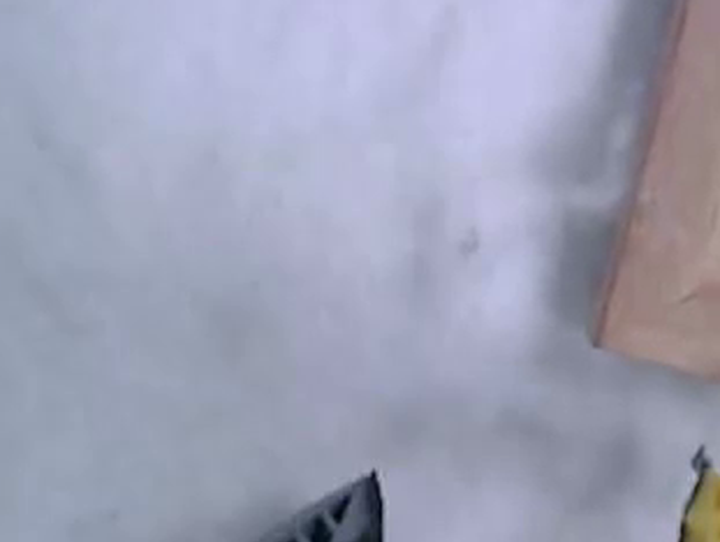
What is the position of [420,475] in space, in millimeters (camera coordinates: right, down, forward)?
(8, 26, 130)

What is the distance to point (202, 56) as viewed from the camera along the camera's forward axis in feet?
0.433

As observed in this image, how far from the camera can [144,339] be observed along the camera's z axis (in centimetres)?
13.4

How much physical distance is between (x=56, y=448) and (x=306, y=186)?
4.6 cm

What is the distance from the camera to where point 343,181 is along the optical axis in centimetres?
13.0

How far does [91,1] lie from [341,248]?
0.140 feet

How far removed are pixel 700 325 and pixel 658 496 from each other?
2.2 centimetres

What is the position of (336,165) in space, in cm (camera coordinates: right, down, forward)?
(-0.3, -1.3, 13.0)

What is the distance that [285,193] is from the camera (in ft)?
0.431

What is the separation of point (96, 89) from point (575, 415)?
72 mm

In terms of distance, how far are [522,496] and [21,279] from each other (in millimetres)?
68

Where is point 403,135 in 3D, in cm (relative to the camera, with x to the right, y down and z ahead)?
(0.5, -1.7, 12.9)

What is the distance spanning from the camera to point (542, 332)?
0.420ft

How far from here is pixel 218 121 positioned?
0.433ft

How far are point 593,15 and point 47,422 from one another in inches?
3.34

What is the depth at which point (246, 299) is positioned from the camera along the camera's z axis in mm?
132

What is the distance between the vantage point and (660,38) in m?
0.125

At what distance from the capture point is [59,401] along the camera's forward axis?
135 mm
